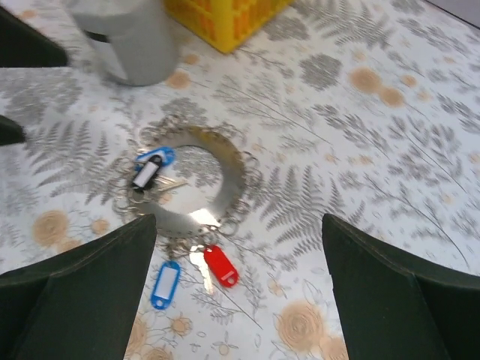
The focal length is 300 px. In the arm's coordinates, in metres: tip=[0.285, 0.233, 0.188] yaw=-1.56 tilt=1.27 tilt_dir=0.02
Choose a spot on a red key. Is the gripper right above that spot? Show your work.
Red key: at (217, 262)
Going straight down, the gripper lands at: (244, 266)
Offset right in the picture: about -0.027 m
Offset up in the picture: about 0.003 m
Picture right, in the arm's axes = (cos(yaw), sin(yaw)) = (cos(-1.56), sin(-1.56)) = (0.011, -1.000)
Picture up, in the arm's axes = (-sin(yaw), cos(yaw)) = (1.000, 0.011)
Move = offset right * picture right + offset up * picture up = -0.027 * (0.011, -1.000) + 0.003 * (1.000, 0.011) = (0.003, 0.027) m
Target = tip + move = (0.285, 0.233) + (0.003, 0.027) = (0.288, 0.260) m
Length of the move = sqrt(0.003^2 + 0.027^2) = 0.027 m
Lined up (within 0.02 m)? 0.027 >= 0.02, so no
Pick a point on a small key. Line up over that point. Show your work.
Small key: at (197, 259)
Going straight down, the gripper lands at: (244, 266)
Offset right in the picture: about -0.049 m
Offset up in the picture: about 0.008 m
Picture right, in the arm's axes = (cos(yaw), sin(yaw)) = (cos(-1.56), sin(-1.56)) = (0.011, -1.000)
Picture up, in the arm's axes = (-sin(yaw), cos(yaw)) = (1.000, 0.011)
Move = offset right * picture right + offset up * picture up = -0.049 * (0.011, -1.000) + 0.008 * (1.000, 0.011) = (0.007, 0.049) m
Target = tip + move = (0.285, 0.233) + (0.007, 0.049) = (0.292, 0.282) m
Length of the move = sqrt(0.007^2 + 0.049^2) = 0.049 m
Lined up to begin with (within 0.02 m)? 0.049 >= 0.02, so no
